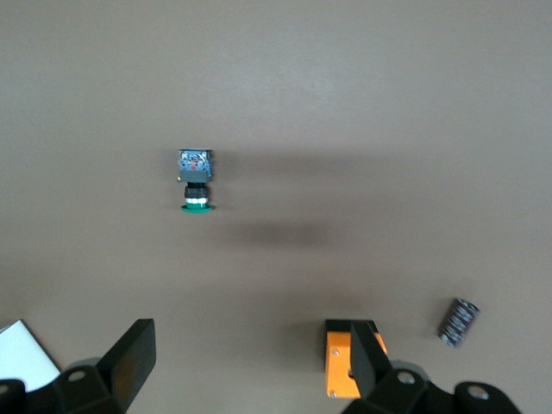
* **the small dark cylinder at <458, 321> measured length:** 0.07 metres
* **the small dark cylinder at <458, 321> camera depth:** 0.45 metres
